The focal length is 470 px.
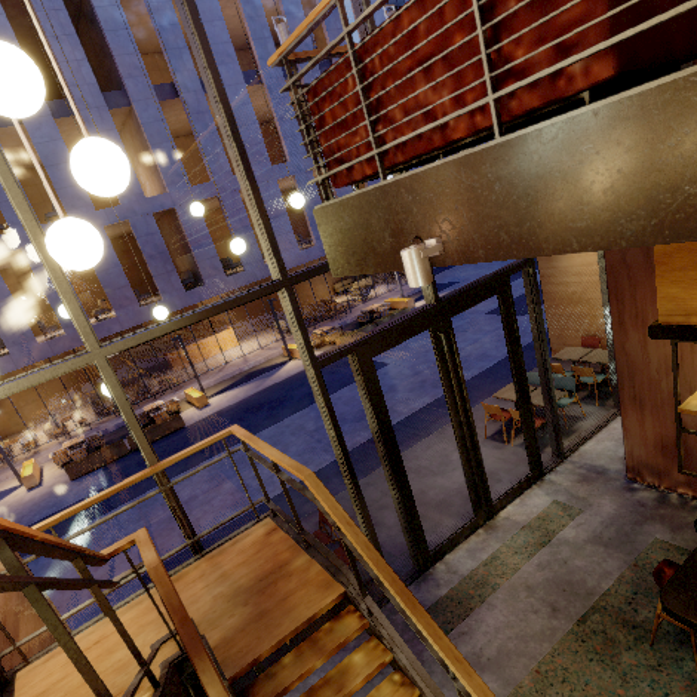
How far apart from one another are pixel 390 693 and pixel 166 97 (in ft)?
75.6

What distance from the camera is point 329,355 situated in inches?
221

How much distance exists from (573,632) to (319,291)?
29788mm

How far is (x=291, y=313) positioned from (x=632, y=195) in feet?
12.2

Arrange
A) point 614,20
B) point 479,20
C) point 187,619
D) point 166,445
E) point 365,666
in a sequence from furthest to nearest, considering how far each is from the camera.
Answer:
1. point 166,445
2. point 365,666
3. point 187,619
4. point 479,20
5. point 614,20

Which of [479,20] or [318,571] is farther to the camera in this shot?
[318,571]

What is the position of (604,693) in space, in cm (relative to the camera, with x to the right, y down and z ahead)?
(259, 350, 449)

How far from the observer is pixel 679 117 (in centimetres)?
188

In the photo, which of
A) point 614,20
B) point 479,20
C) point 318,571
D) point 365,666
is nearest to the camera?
point 614,20

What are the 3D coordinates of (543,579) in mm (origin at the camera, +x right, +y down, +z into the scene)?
(2583, 3071, 6016)

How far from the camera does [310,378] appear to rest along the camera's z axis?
560 cm

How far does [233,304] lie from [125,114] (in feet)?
66.0

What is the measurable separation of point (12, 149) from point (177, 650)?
23.4 m

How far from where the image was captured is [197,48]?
4667 mm

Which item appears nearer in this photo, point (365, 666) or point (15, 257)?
point (365, 666)

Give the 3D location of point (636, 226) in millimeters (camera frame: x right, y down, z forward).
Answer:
(1255, -519, 2130)

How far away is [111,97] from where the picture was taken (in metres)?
19.7

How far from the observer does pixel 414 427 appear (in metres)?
12.1

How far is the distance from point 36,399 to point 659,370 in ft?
89.0

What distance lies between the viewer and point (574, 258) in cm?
1122

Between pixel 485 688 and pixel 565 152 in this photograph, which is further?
pixel 485 688

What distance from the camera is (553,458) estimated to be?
834 cm

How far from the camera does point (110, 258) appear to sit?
1958cm
